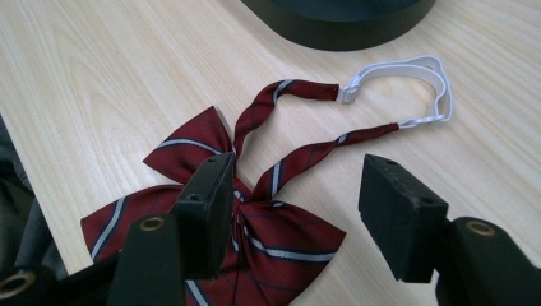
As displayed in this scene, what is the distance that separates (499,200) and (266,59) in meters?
0.174

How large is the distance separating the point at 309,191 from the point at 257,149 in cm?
4.4

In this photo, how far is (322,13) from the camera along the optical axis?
0.211 m

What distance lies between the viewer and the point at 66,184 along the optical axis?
19.4 cm

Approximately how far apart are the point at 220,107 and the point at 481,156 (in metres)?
0.172

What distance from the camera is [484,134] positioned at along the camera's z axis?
0.565 feet

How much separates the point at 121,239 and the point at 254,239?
0.276 feet

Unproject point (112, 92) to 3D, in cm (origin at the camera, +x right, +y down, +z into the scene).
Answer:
(-12.1, -4.7, 21.3)

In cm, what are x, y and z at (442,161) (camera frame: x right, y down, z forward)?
(10.6, 0.5, 17.1)

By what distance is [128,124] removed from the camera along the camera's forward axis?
203mm

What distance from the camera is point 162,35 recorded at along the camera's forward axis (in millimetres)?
224

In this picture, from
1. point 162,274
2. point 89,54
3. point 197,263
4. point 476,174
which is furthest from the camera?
point 89,54

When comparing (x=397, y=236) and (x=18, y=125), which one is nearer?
(x=397, y=236)

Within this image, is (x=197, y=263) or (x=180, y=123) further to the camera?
(x=180, y=123)

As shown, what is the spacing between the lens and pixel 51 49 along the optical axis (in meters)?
0.233

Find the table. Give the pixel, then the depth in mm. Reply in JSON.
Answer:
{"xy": [96, 70], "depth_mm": 221}

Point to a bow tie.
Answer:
[243, 216]

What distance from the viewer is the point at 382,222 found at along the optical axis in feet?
0.279

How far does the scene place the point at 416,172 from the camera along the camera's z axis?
170mm

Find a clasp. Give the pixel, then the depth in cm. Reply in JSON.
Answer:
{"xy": [346, 93], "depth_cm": 17.9}
